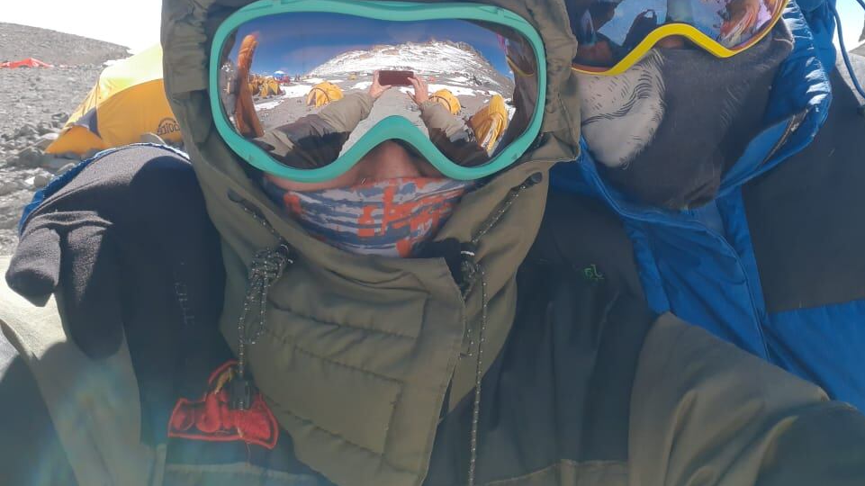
Q: How much length does the mirrored goggle lens at (375, 84) have?
A: I'd put the mirrored goggle lens at (375, 84) at 0.176 metres.
Q: What distance separates the patterned neck gaiter from the camera?
A: That's 0.444 metres.
Q: How far is the black glove from where the picture was taken?
A: About 0.407 metres from the camera.
Q: Which one's nearer, the black drawstring cord at (254, 298) or the black face mask?
A: Closer: the black drawstring cord
Q: gripper aperture needed for the black glove?
A: Approximately 0.111 metres.
